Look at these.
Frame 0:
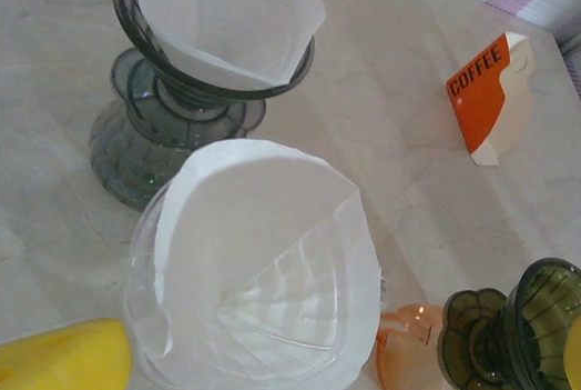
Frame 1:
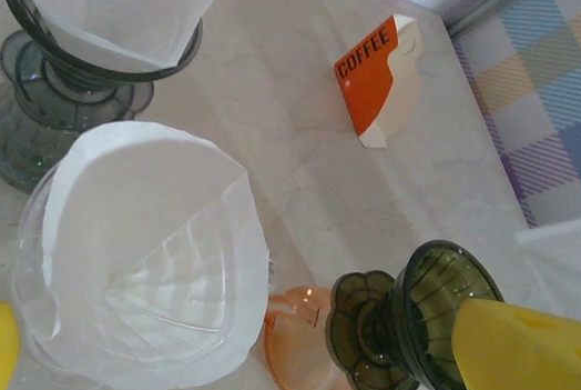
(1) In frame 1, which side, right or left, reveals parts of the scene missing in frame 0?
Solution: Right.
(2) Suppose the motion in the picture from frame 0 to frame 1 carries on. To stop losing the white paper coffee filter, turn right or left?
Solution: Left.
